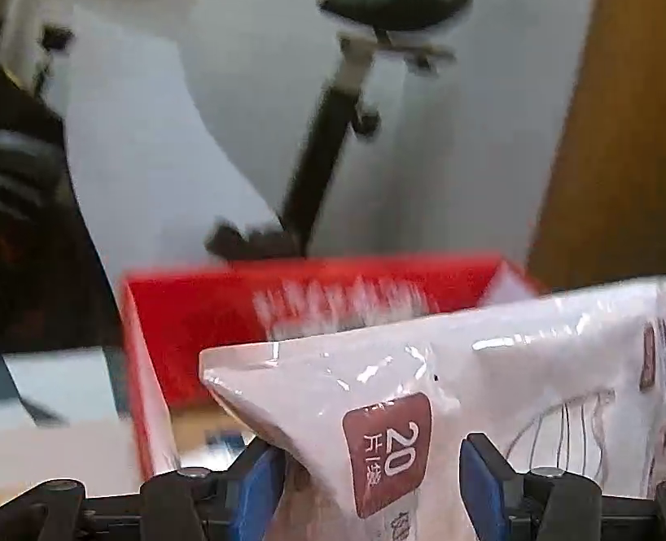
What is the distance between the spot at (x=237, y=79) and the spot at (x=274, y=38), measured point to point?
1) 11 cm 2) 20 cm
1
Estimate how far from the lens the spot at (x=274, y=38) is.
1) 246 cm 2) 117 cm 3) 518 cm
2
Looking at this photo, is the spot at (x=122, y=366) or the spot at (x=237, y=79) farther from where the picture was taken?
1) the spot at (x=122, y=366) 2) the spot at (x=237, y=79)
2
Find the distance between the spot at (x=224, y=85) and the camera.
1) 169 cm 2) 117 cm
2
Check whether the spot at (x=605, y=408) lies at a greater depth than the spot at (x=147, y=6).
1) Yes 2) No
2
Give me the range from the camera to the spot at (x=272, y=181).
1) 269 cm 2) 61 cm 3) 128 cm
3
